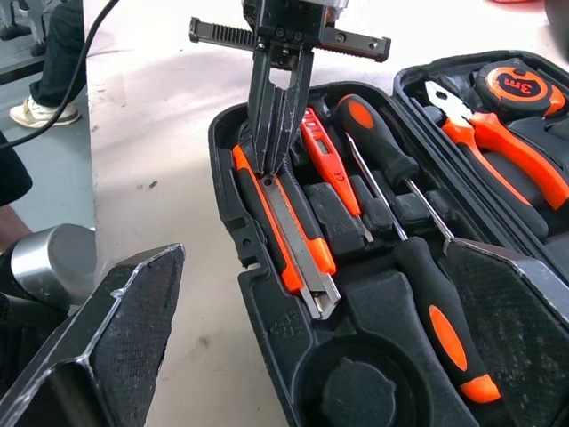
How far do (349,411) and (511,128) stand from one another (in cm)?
21.6

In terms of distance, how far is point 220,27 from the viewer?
0.22 meters

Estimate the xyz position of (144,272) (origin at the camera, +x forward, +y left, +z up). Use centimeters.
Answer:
(7.6, 2.9, -1.3)

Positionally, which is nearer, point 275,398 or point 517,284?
point 517,284

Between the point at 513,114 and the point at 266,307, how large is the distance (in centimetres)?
22.7

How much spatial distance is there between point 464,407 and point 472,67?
25.6 centimetres

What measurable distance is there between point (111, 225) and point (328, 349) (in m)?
0.17

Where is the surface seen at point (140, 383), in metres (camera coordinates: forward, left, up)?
(0.071, 0.028, -0.035)

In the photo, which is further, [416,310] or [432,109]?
[432,109]

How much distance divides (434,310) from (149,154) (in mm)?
228

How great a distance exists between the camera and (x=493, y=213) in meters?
0.20

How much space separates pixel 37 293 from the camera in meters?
0.32

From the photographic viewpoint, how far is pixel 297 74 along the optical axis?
207mm

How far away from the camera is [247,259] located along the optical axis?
0.19m

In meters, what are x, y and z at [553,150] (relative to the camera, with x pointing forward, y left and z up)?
(0.228, -0.179, 0.040)

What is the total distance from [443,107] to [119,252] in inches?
9.84

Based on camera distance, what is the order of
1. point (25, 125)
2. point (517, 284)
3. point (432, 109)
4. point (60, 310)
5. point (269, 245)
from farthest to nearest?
point (25, 125), point (60, 310), point (432, 109), point (269, 245), point (517, 284)

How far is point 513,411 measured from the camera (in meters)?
0.07

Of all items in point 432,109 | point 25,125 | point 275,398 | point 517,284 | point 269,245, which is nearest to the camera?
point 517,284

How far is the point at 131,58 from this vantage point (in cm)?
36.9

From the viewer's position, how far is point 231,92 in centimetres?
32.0

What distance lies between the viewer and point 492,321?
0.252 feet

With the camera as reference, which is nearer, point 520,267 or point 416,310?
point 520,267
